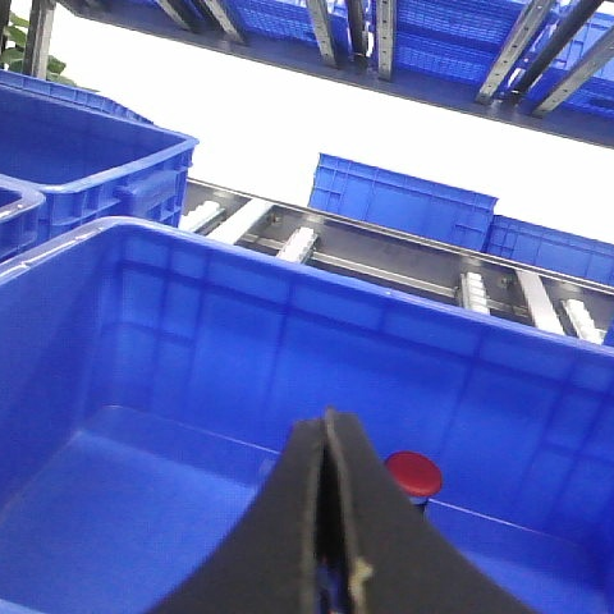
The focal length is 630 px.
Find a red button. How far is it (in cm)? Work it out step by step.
Pixel: (415, 472)
Edge pixels: (395, 453), (435, 493)
Size in the image = √((435 − 395)² + (493 − 453)²) = 57 px
Real size ≈ 3.6 cm
Distance from the camera = focal length × real size ÷ size in the image = 630 × 3.6 ÷ 57 = 39.8 cm
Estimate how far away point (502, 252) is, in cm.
178.6
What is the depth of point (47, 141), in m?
0.788
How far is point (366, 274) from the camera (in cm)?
111.7
